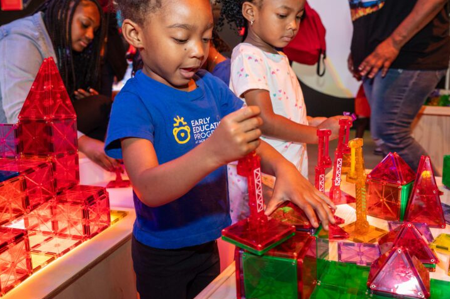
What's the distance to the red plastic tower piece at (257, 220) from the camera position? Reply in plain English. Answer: Close to 91.8 cm.
